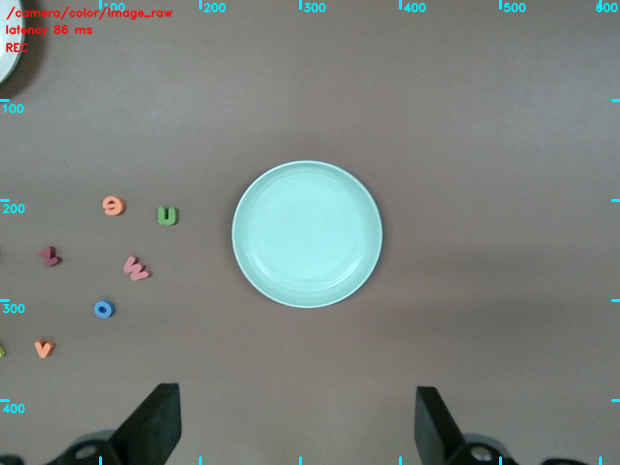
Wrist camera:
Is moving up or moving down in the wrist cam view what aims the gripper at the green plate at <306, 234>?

up

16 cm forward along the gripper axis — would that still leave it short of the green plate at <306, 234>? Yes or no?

yes

